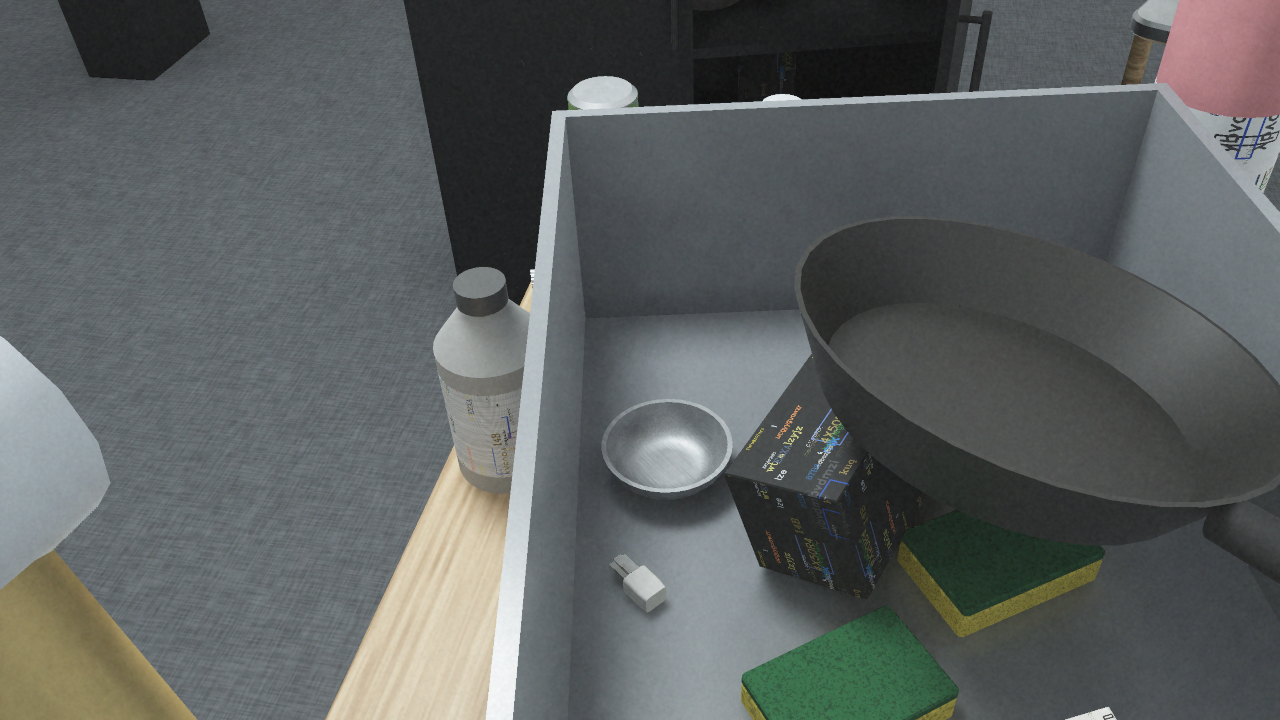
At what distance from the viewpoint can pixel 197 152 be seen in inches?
92.48

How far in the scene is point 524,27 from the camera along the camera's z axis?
4.969 feet

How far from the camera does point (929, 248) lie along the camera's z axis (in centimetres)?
59.6

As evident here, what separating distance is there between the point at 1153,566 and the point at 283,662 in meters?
1.075

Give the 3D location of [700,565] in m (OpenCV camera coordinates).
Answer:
(0.035, 0.119, 0.608)

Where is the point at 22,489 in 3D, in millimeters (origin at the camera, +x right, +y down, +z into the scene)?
(-127, 27, 215)

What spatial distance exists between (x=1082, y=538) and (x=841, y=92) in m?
1.594

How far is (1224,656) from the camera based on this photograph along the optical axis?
549 millimetres

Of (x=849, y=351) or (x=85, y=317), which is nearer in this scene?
(x=849, y=351)

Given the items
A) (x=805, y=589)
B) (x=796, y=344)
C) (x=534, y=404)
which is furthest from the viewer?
(x=796, y=344)

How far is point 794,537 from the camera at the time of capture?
56.0 centimetres

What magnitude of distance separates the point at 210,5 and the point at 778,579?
9.758 ft

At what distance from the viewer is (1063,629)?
0.565 m

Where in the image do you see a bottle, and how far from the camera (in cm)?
(483,376), 59.8 cm

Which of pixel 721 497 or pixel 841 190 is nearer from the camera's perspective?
pixel 721 497

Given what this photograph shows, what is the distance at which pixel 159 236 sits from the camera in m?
2.092

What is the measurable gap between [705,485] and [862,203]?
238mm

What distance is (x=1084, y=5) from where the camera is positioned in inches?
108.07
